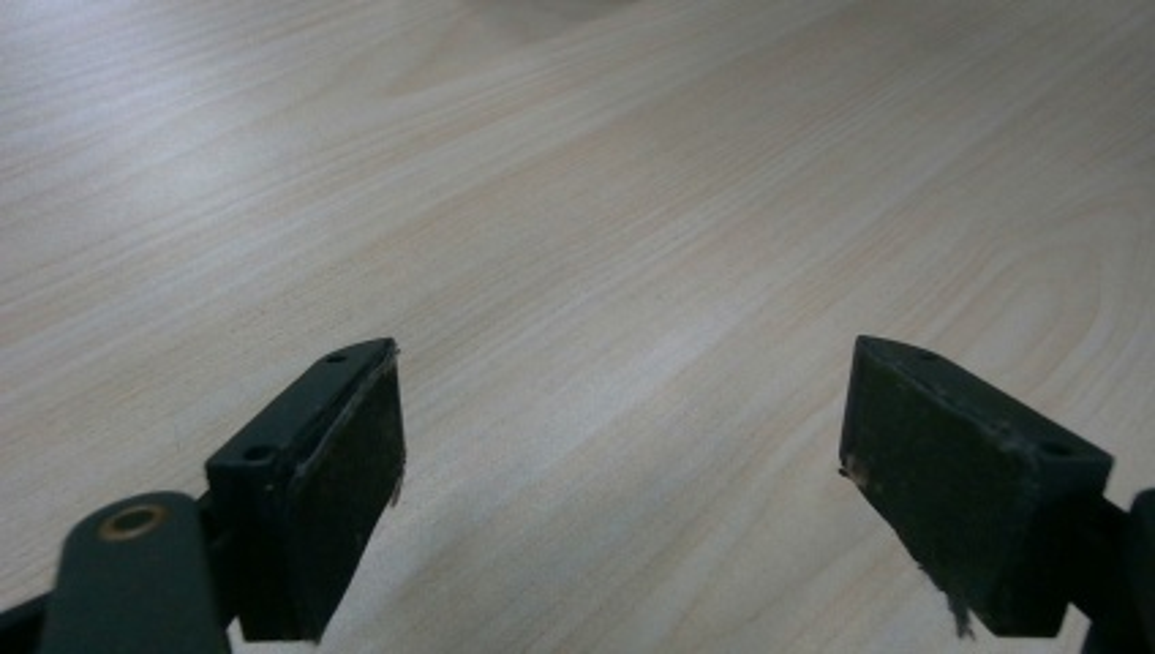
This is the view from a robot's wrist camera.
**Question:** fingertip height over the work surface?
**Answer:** approx. 28 millimetres

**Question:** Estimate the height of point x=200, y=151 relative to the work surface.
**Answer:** approx. 0 millimetres

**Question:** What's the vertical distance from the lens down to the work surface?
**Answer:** approx. 126 millimetres

